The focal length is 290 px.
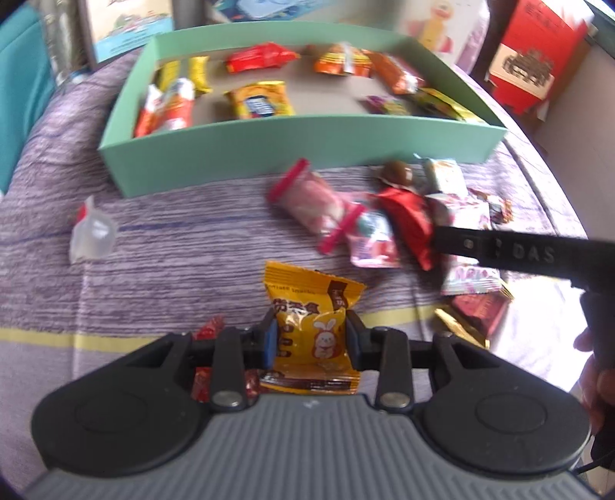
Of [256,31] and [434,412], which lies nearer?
[434,412]

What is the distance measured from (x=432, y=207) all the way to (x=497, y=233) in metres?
0.09

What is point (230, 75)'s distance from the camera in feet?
0.95

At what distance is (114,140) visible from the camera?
170mm

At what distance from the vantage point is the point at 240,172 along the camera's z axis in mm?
215

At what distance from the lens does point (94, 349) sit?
0.459 ft

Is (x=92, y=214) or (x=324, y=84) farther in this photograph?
(x=324, y=84)

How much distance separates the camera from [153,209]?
19.6cm

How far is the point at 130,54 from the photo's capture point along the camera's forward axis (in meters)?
0.28

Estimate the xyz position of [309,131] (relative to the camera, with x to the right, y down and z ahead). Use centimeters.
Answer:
(-0.1, -8.4, 19.6)

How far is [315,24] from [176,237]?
33.4 centimetres

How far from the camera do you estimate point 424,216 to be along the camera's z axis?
20.3 centimetres

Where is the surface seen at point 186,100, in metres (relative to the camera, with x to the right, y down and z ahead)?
(-0.118, -0.140, 0.229)

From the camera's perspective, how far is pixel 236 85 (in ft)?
0.93

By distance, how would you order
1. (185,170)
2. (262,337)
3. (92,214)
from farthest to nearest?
(185,170) > (92,214) > (262,337)

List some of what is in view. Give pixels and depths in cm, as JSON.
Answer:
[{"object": "rabbit", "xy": [308, 304], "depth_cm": 14.2}, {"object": "mint-green box", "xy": [300, 150], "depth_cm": 21.1}]

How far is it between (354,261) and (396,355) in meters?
0.11

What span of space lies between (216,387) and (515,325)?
0.767 feet
